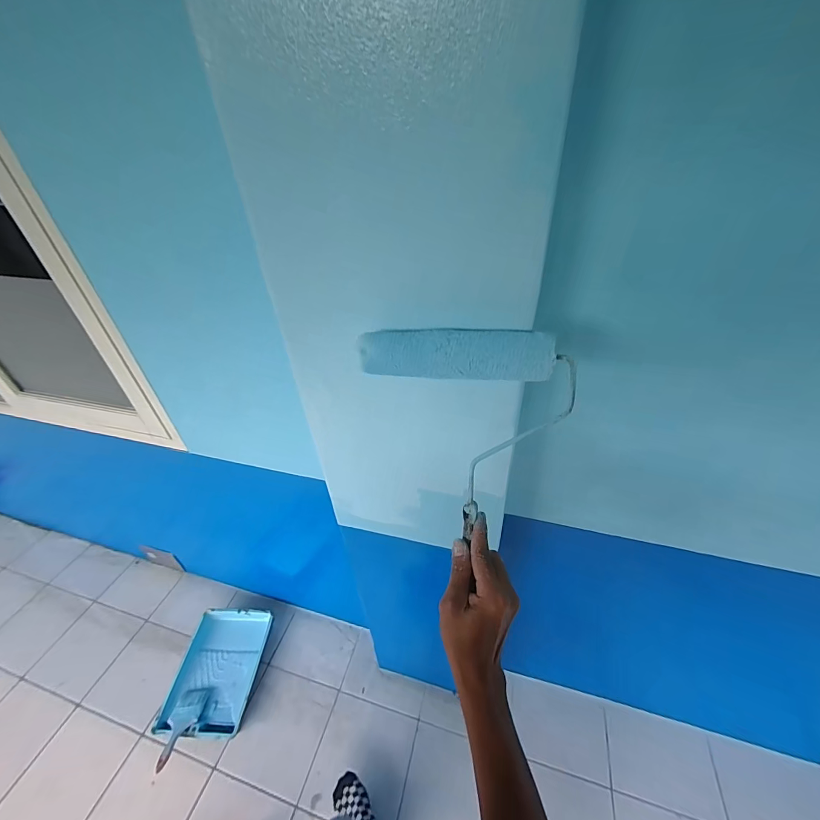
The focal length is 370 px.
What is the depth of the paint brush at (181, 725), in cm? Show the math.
Opposite edges: (205, 688), (155, 775)
Actual size across the view ≈ 33.7 cm
Size in the image = sqrt((205 - 155)^2 + (775 - 688)^2) = 100 px
Depth = focal length * actual size / size in the image = 370 * 33.7 / 100 = 124.7 cm
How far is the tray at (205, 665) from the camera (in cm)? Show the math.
Opposite edges: (236, 609), (192, 735)
Actual size across the view ≈ 49.9 cm
Size in the image = sqrt((236 - 192)^2 + (735 - 609)^2) = 133 px
Depth = focal length * actual size / size in the image = 370 * 49.9 / 133 = 138.8 cm
